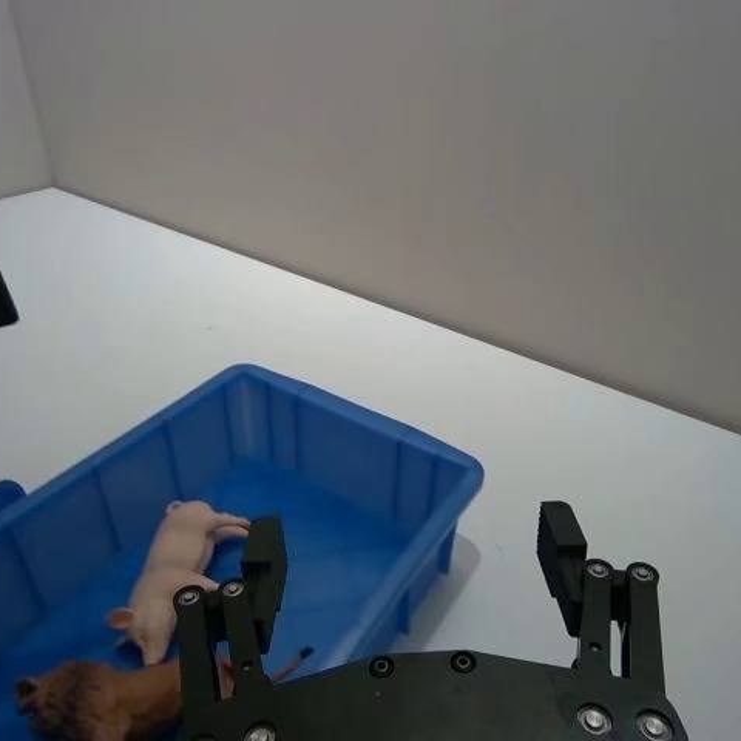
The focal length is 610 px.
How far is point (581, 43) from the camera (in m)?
0.433
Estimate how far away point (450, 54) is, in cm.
48.6
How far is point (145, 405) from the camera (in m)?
0.470
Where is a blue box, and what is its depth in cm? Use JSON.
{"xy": [6, 602], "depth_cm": 28.7}
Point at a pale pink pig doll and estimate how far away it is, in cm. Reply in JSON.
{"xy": [186, 539], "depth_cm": 32.6}
